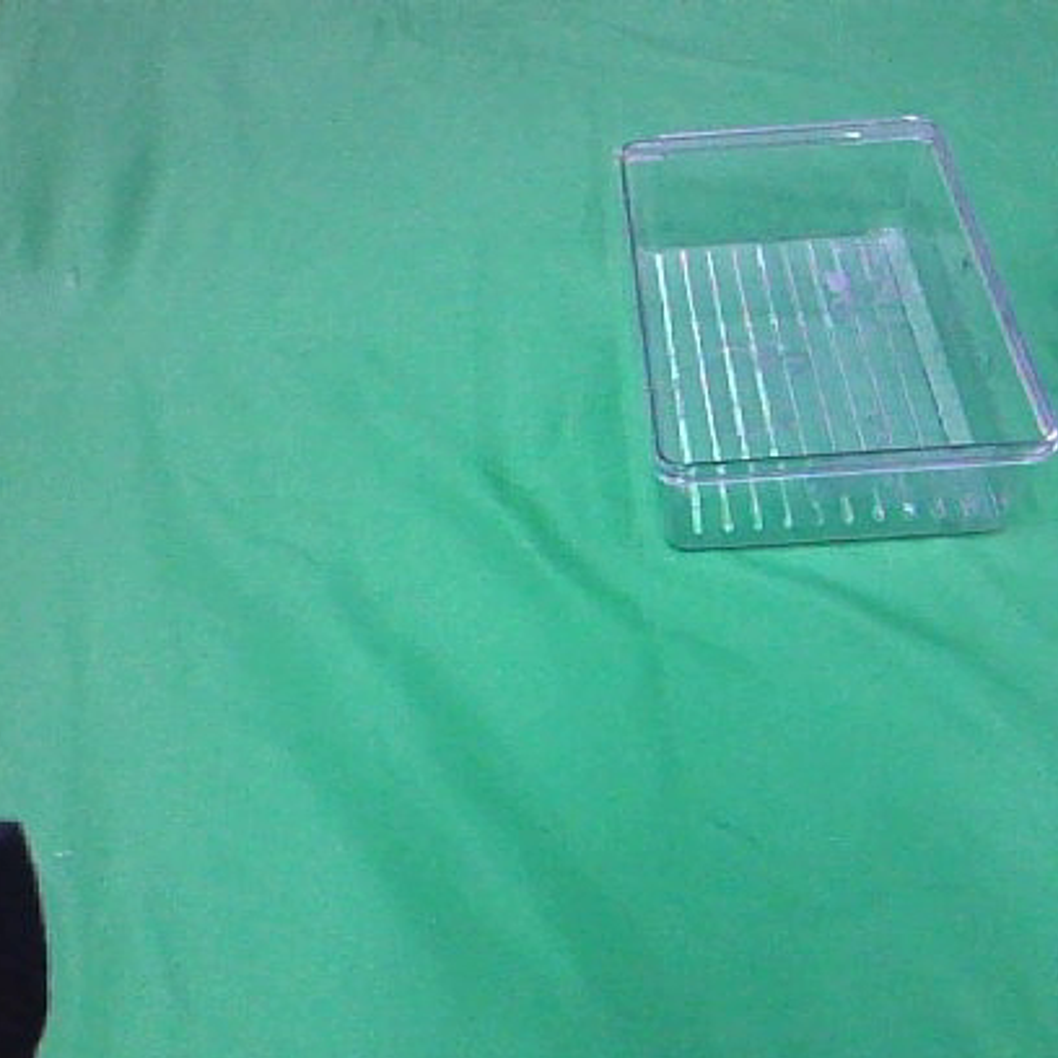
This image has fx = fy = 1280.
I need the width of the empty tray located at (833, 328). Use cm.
14.0 centimeters

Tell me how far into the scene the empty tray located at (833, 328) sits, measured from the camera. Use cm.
52.8 centimeters

